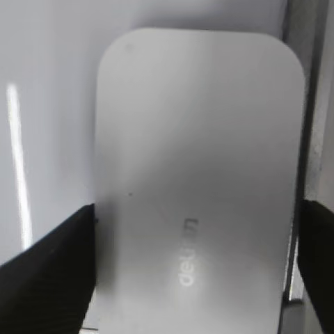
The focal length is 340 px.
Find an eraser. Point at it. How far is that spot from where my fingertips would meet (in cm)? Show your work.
Where the fingertips would meet: pixel (198, 225), depth ≈ 12.1 cm
Eraser: pixel (200, 139), depth ≈ 10.3 cm
Ahead = object depth − fingertip depth = 10.3 − 12.1 = -1.8 cm
Right of the fingertips ≈ 0.1 cm
Down from the fingertips ≈ -3.0 cm
Total distance = √(ahead² + right² + down²) = √((-1.8)² + 0.1² + (-3.0)²) = 3.5 cm
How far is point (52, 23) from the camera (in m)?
0.127
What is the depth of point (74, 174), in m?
0.139
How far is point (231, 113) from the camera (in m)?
0.102
